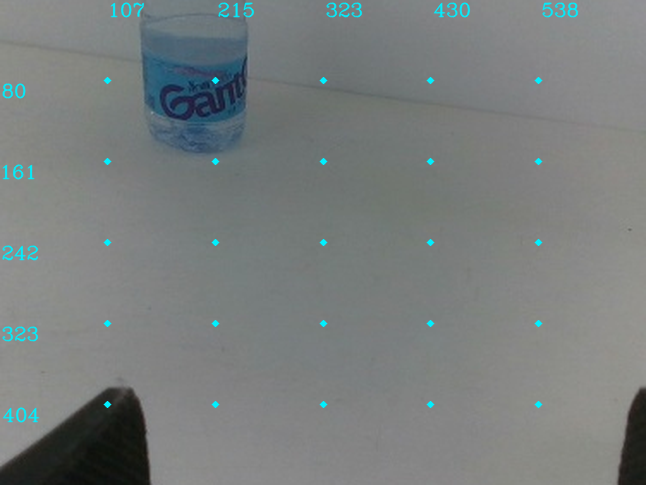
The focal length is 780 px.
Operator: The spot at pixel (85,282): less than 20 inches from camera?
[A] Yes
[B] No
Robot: A
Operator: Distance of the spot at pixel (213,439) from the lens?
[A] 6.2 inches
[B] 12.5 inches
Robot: B
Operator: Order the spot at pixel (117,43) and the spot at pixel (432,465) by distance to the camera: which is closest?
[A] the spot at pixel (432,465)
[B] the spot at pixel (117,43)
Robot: A
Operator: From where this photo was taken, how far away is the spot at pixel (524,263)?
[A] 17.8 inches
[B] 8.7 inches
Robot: A
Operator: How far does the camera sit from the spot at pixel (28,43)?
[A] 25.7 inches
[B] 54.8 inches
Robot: A
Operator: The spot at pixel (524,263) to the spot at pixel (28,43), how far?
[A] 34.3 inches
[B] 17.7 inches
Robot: B
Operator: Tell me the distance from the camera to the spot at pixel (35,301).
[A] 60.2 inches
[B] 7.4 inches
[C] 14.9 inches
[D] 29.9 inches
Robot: C
